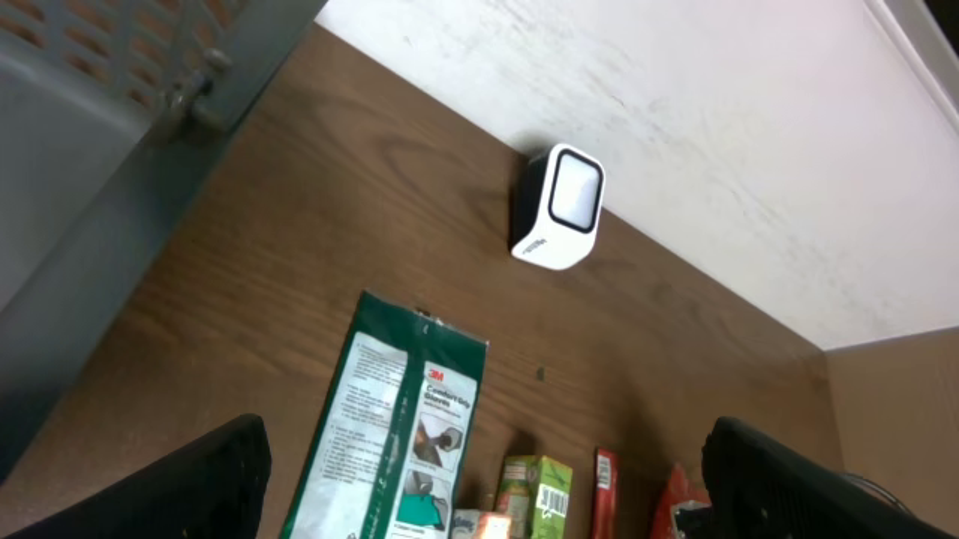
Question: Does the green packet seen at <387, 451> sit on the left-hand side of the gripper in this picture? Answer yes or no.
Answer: Yes.

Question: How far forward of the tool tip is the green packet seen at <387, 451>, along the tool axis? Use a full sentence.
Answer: Depth-wise, along the approach, the green packet seen at <387, 451> lies in front of the fingers by 218 mm.

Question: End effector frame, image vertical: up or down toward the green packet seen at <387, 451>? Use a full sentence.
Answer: To be aimed dead at the green packet seen at <387, 451>, I should move in my camera view down.

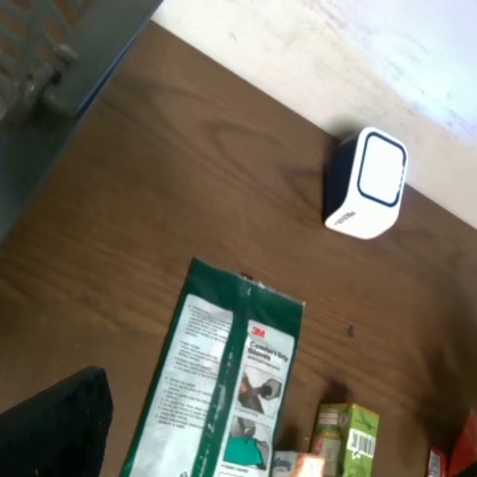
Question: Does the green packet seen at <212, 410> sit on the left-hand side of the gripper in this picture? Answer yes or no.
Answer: Yes.

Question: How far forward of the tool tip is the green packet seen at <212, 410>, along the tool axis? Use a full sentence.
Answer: Depth-wise, along the approach, the green packet seen at <212, 410> lies in front of the fingers by 210 mm.

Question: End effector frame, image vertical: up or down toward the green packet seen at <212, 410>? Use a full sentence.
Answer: To be aimed dead at the green packet seen at <212, 410>, I should move in my camera view down.

